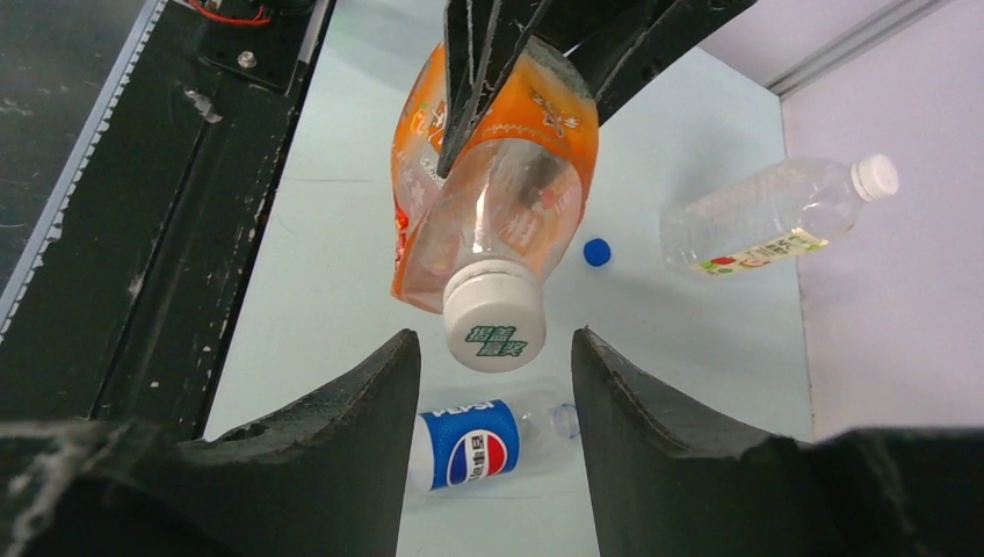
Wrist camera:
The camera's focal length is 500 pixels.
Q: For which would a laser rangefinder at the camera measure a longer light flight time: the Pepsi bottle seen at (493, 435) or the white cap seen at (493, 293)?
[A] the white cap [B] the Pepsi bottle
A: [B] the Pepsi bottle
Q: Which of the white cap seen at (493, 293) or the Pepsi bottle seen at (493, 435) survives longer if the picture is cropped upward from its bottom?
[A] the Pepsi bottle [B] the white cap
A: [B] the white cap
